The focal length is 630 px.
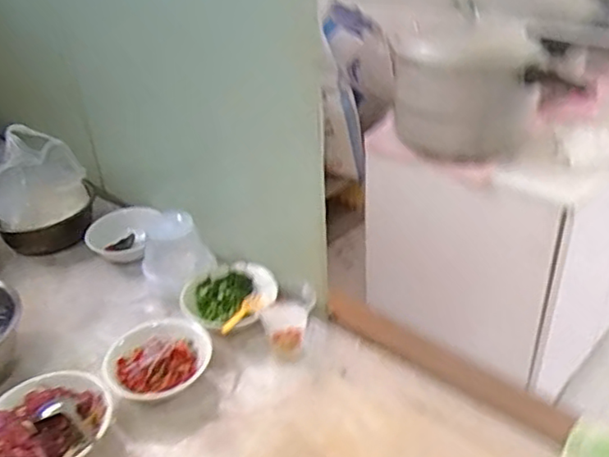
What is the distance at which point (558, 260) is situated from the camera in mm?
1195

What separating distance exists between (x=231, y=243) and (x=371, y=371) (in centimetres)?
48.2

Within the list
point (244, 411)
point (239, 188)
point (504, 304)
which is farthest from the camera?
point (504, 304)

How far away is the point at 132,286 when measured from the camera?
3.397ft

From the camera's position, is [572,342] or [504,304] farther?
[572,342]

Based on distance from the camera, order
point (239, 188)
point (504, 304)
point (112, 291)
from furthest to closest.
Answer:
point (504, 304) > point (239, 188) > point (112, 291)

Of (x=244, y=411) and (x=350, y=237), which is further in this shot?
(x=350, y=237)

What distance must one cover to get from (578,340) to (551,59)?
27.66 inches

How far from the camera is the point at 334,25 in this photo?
195.2 centimetres

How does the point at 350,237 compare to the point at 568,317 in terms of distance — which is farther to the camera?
the point at 350,237

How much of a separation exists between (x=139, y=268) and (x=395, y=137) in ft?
2.06

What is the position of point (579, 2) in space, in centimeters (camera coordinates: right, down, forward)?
(61.9, -51.1, 142.7)

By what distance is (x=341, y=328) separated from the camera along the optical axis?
909 mm

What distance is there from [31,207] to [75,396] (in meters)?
0.50

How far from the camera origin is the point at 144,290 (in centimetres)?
102.7

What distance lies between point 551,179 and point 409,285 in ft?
1.27

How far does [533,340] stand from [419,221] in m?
0.34

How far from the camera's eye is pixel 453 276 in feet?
4.47

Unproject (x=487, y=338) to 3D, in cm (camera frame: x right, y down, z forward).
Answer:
(38.9, 23.3, 133.4)

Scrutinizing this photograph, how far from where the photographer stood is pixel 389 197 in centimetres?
142.1

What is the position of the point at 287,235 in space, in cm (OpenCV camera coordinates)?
(-3.2, 1.4, 121.0)

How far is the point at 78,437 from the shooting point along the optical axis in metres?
0.76

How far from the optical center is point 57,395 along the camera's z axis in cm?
80.2
